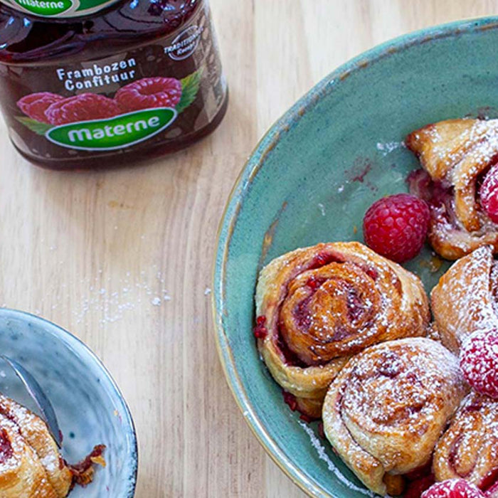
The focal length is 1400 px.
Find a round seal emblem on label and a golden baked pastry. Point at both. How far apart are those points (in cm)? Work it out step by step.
Round seal emblem on label: pixel (184, 43), depth ~ 52.6 cm
Golden baked pastry: pixel (331, 313), depth ~ 49.6 cm
Difference across the image ~ 11.3 cm
Depth difference = 52.6 - 49.6 = 3.0 cm
Distance = sqrt(difference across the image**2 + depth difference**2) = sqrt(11.3**2 + 3.0**2) = 11.7 cm
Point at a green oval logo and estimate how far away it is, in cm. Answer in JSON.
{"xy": [113, 130], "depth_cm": 55.1}
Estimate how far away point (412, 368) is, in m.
0.48
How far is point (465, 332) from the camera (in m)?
0.49
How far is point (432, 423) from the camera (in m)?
0.47
